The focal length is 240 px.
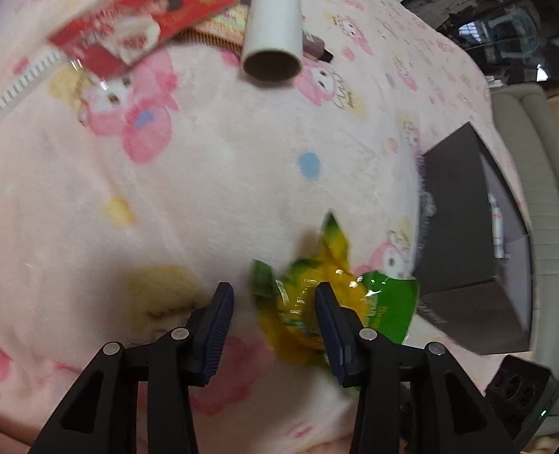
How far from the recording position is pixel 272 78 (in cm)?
14.9

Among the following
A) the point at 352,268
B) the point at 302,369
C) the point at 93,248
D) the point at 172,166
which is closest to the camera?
the point at 93,248

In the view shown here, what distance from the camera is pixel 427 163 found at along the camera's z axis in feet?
0.94

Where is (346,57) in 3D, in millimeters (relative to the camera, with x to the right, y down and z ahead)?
(80, -199, 220)

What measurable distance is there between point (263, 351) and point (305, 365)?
28 millimetres

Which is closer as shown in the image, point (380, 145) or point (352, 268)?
point (352, 268)

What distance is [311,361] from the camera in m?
0.12

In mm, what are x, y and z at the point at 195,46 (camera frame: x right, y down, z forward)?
(-57, -126, 122)

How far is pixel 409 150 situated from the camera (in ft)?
0.86

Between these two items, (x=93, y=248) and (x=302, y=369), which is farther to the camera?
(x=302, y=369)

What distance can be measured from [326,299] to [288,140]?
0.10 metres

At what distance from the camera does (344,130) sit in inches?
7.08

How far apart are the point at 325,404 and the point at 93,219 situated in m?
0.19

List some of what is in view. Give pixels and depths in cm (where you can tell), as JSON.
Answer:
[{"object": "grey sofa", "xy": [545, 208]}, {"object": "dark marker", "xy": [315, 50], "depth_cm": 18.5}, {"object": "white strap", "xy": [18, 88]}, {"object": "red printed packet", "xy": [138, 26]}, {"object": "black DAPHNE box", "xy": [464, 255], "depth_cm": 16.4}, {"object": "white cardboard tube", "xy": [272, 34], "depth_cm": 11.6}]

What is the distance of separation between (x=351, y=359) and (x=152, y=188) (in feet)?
0.37

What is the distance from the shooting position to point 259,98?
0.466ft

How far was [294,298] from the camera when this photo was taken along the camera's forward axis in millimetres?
120

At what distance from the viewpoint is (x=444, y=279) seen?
0.568 ft
